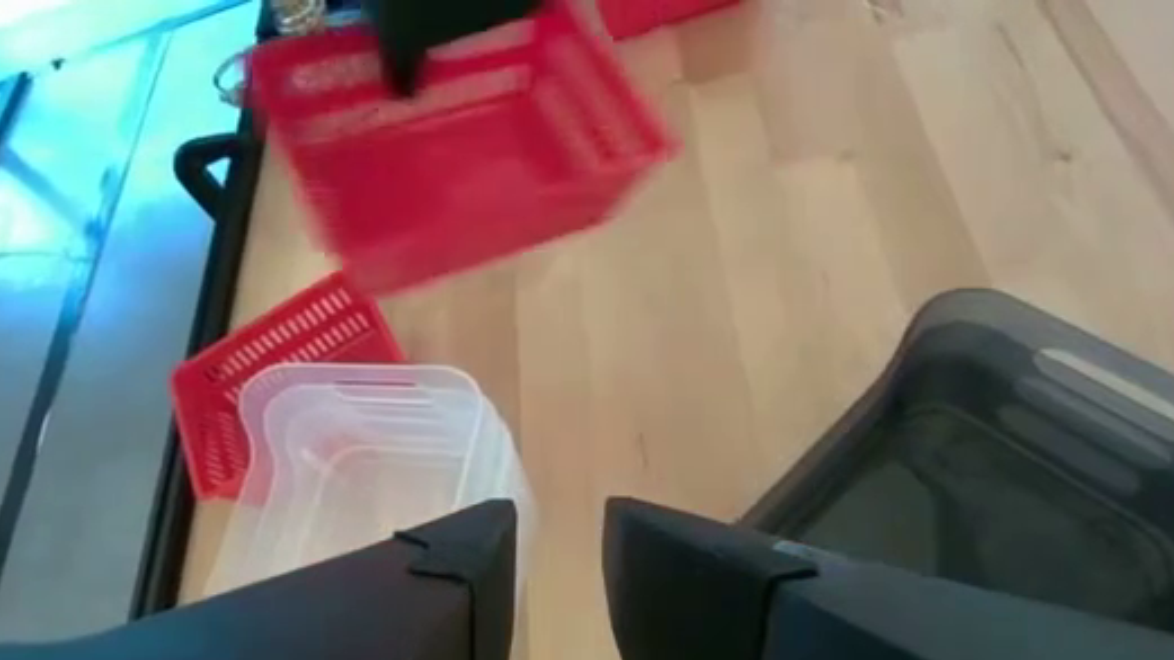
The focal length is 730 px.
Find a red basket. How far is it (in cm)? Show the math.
Pixel: (499, 136)
Endpoints: (298, 178), (618, 69)
Span in pixels = √((618 − 298)² + (178 − 69)²) = 338 px
Actual span ≈ 14.8 cm
Depth = focal length × actual span / span in pixels = 730 × 14.8 / 338 = 32.0 cm
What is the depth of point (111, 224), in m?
2.331
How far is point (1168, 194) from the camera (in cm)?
41.7
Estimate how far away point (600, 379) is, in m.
0.468
